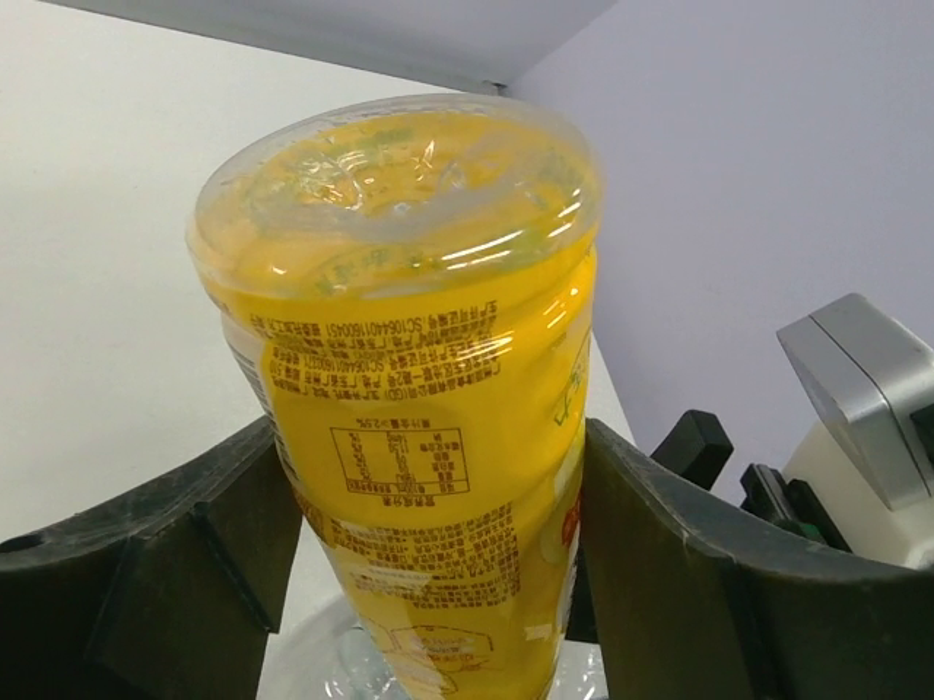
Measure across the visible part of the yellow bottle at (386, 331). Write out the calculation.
Actual size: about 10.5 cm
Edges: (368, 629), (401, 99)
Size in pixels = sqrt((401 - 368)^2 + (629 - 99)^2) = 531 px
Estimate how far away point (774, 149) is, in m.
0.66
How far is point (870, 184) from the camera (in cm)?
61.1
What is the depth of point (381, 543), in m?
0.11
